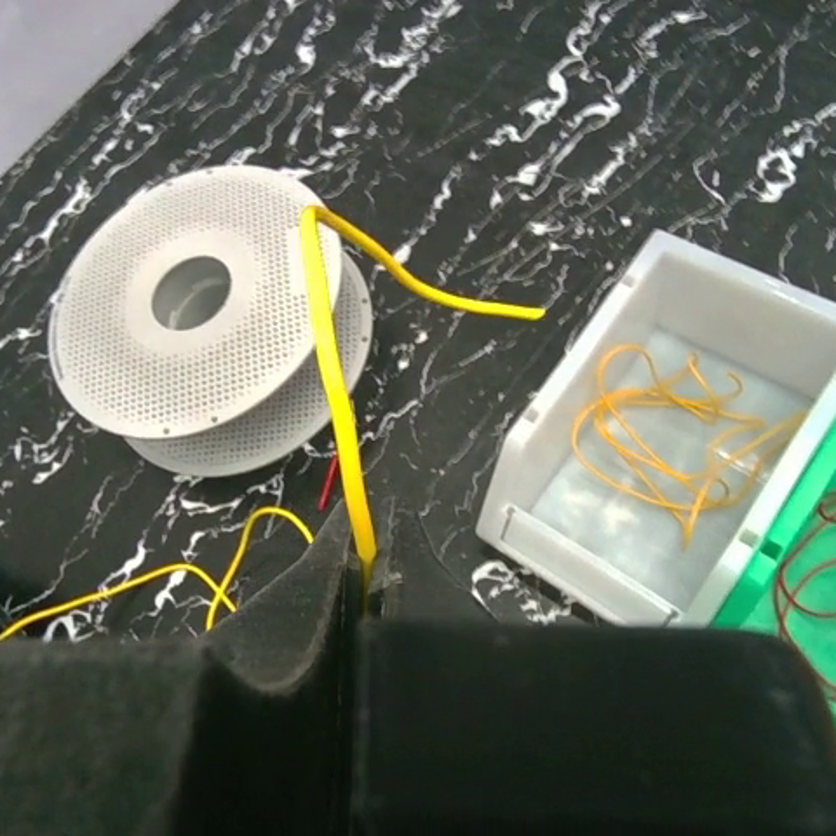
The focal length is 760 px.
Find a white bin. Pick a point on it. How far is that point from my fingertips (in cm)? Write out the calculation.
Where the fingertips would meet: at (374, 515), depth ≈ 14.9 cm
White bin: at (692, 303), depth ≈ 41.1 cm
Ahead = object depth − fingertip depth = 41.1 − 14.9 = 26.2 cm
Right of the fingertips ≈ 16.0 cm
Down from the fingertips ≈ -8.4 cm
Distance = √(ahead² + right² + down²) = √(26.2² + 16.0² + (-8.4)²) = 31.8 cm
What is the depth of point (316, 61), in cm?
62.9
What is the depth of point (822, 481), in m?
0.322
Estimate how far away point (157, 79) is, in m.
0.669
